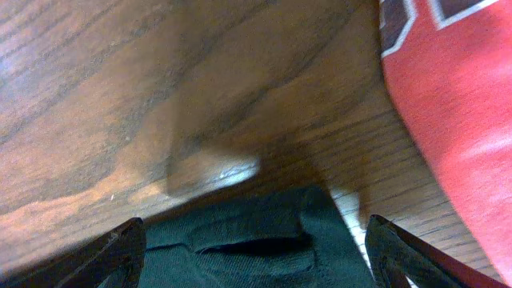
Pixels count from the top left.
Work out how far the gripper fingertips are from the fabric at (446, 36). Round it.
Approx. 9cm.

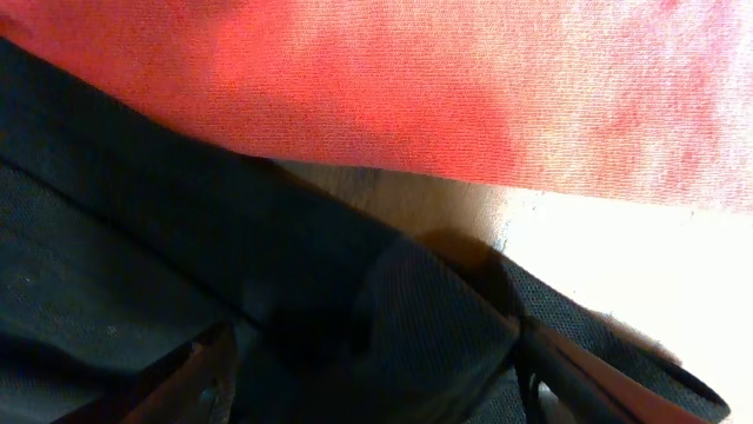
Work out how far the gripper fingertips are from the black fabric at (166, 239). Round it.
Approx. 6cm.

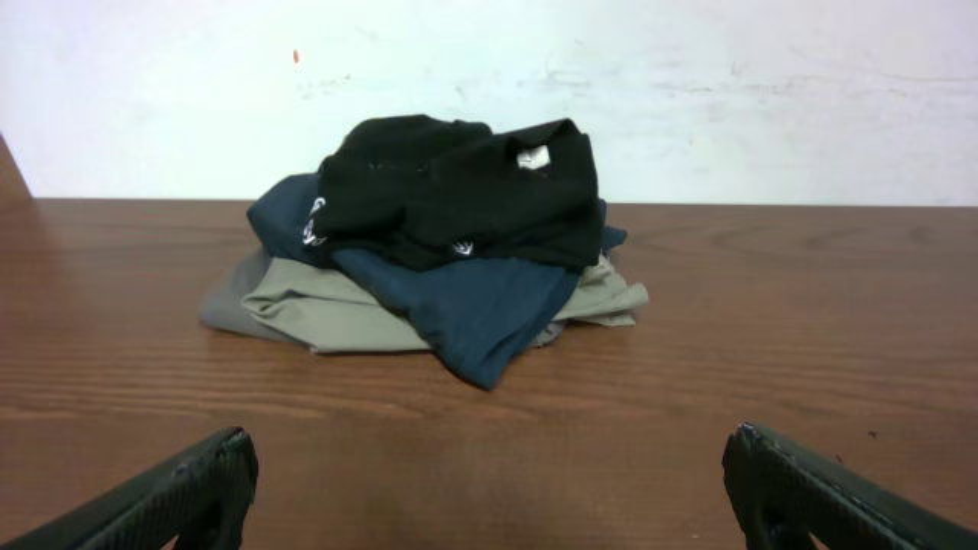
Work out how far the gripper fingertips are from the dark cloth at (433, 200). Round it.
Approx. 28cm.

